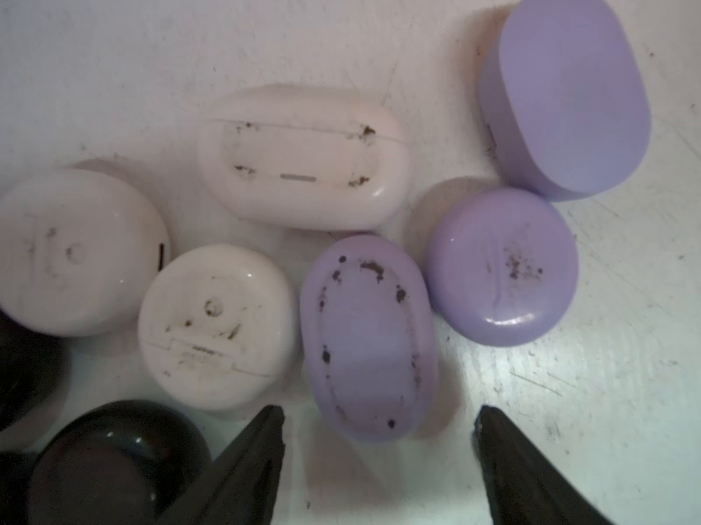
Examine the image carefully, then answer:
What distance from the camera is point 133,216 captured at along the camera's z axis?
0.10 meters

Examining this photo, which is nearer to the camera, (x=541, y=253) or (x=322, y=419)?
(x=541, y=253)

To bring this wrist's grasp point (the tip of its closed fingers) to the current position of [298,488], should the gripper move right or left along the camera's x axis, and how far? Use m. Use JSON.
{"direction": "left", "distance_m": 0.028}

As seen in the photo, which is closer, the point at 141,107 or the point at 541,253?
the point at 541,253

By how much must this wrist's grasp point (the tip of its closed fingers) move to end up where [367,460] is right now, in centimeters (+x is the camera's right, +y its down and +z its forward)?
(-0.3, 1.9, 1.3)

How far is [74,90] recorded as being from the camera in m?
0.11

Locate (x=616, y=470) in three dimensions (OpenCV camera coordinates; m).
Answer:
(0.100, 0.073, 0.101)

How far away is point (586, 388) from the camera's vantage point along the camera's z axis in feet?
0.33

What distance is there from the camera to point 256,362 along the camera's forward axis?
91 mm

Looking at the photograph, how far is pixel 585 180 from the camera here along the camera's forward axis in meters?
0.08

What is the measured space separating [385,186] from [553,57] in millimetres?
68

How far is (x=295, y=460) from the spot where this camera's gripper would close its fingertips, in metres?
0.04

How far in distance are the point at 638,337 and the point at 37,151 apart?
226 millimetres

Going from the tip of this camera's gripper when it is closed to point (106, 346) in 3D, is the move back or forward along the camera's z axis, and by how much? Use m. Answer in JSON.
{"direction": "forward", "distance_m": 0.018}

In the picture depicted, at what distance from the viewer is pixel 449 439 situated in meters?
0.11

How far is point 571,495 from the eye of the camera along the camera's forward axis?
0.06 meters

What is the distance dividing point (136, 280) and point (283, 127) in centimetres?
6.2

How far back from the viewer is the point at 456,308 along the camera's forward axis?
3.45 inches

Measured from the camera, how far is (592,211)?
0.328 ft

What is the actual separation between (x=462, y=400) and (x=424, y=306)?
45 millimetres

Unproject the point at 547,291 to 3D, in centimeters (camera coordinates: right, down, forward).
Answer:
(6.0, 0.8, 8.4)

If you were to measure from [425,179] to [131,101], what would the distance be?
0.354 feet

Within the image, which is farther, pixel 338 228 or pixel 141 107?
pixel 141 107

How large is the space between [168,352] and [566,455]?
0.14 m

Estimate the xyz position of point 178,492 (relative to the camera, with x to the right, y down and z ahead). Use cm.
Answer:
(-5.3, 6.7, 9.8)
